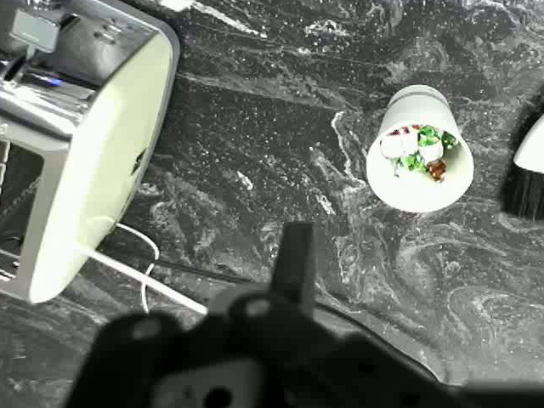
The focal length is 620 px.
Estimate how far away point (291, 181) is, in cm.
65.9
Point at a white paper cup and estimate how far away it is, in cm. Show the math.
Position in the image: (413, 194)
Opposite edges: (389, 102), (439, 208)
Apparent size = sqrt((439 - 389)^2 + (208 - 102)^2) = 117 px
True size ≈ 10.7 cm
Distance from the camera = focal length * true size / apparent size = 620 * 10.7 / 117 = 56.7 cm
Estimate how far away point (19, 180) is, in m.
0.481
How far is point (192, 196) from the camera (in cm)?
67.5
